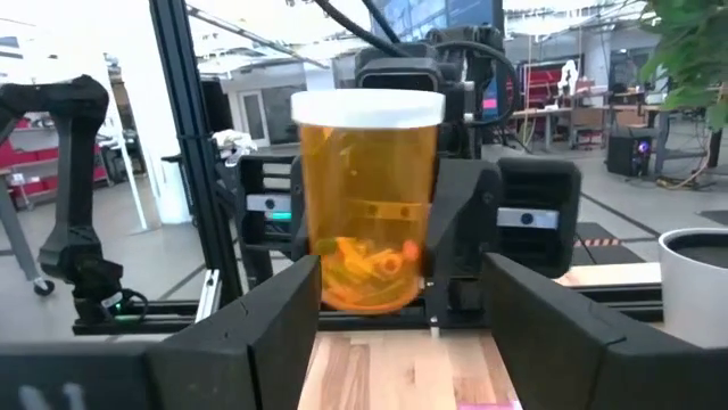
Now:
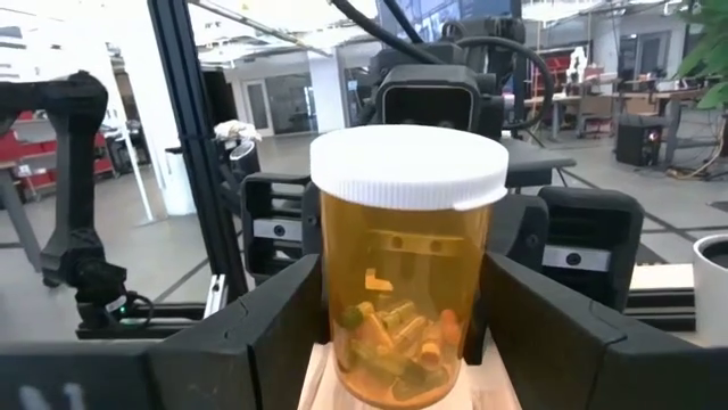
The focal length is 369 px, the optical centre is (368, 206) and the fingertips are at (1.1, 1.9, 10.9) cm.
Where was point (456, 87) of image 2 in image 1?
[422, 73]
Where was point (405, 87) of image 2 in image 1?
[378, 74]
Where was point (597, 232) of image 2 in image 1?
[546, 196]
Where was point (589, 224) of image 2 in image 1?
[540, 190]
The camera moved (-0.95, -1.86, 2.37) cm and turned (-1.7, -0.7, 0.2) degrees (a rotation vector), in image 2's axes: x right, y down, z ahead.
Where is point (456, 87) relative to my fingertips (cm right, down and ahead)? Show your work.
Match in image 1: (422, 73)
Lens distortion: small
With the camera's turn undone = (422, 73) rotated by (1.7, 0.7, -0.2) degrees = (427, 60)
Disparity in x = 427 - 456 = -29 px
Pixels from centre = 427 - 368 = 59 px
Depth = (focal length * move right - pixels from centre * move ahead) / disparity = (369 * (-0.95) - 59 * 2.37) / (-29) = (-350.55 - 139.83) / (-29) = -490.38 / (-29) = 16.9 cm
Right of the camera = (x - centre x) * depth / focal length = (456 - 368) * 16.9 / 369 = 4.0 cm
Down from the camera = (y - centre y) * depth / focal length = (87 - 206) * 16.9 / 369 = -5.5 cm
Offset = (right, down, depth) - fingertips = (4.0, -5.5, 16.9) - (1.1, 1.9, 10.9) = (2.9, -7.4, 6.0) cm
If I closed now, would that point be between the fingertips? no
